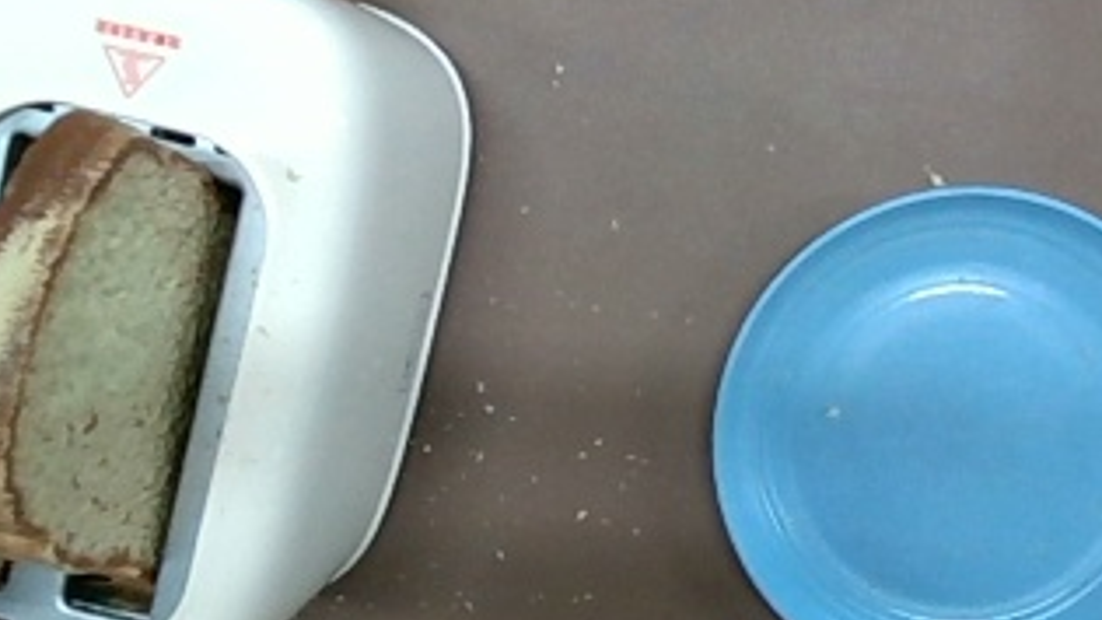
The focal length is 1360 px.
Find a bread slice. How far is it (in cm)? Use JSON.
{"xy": [78, 338], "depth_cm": 31.6}
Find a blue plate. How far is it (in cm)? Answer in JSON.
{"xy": [974, 401], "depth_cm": 53.9}
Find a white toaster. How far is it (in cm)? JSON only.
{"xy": [320, 110], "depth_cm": 37.7}
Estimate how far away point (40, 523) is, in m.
0.314
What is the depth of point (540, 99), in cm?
53.6
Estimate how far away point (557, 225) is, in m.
0.539
